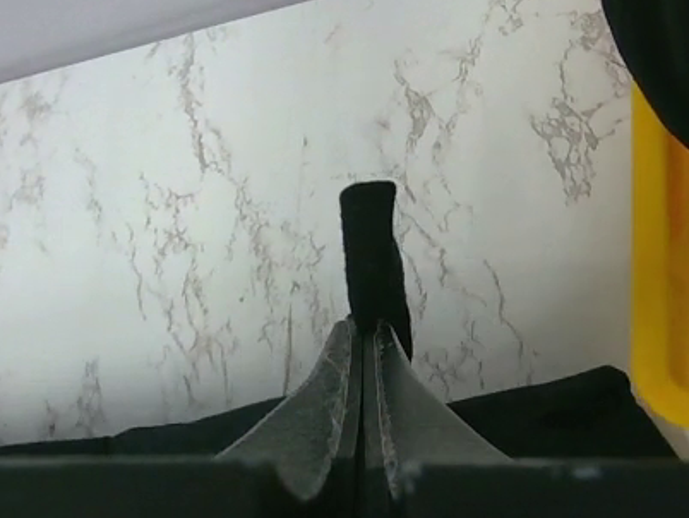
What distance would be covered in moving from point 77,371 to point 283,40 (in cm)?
24.9

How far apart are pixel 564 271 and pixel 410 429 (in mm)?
223

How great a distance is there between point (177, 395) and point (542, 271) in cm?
22.2

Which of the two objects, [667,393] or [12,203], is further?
[12,203]

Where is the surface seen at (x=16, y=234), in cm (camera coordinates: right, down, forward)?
(-24.4, -1.9, 50.8)

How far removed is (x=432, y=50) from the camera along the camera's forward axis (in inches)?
13.79

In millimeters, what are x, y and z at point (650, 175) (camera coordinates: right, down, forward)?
(104, -28, 223)

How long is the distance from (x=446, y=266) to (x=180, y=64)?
24.5 cm

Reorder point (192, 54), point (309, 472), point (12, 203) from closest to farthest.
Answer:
point (309, 472)
point (192, 54)
point (12, 203)

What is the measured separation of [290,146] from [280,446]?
1.043 ft

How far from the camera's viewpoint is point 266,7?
0.428 metres

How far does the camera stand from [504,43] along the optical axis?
1.081 ft

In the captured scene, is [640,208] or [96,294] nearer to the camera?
[640,208]

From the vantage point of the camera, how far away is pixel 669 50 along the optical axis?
0.683 feet

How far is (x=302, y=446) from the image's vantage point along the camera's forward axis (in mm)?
82

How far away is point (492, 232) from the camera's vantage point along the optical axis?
313 millimetres

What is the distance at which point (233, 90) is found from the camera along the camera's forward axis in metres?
0.420

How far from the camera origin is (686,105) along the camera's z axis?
0.204 m

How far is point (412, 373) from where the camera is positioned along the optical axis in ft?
0.367

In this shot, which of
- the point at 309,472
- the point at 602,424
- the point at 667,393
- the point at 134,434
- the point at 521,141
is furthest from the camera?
the point at 134,434

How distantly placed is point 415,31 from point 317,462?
1.051 feet

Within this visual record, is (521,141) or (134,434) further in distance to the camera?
(134,434)

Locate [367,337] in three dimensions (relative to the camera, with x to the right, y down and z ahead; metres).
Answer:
(0.005, 0.015, 0.134)
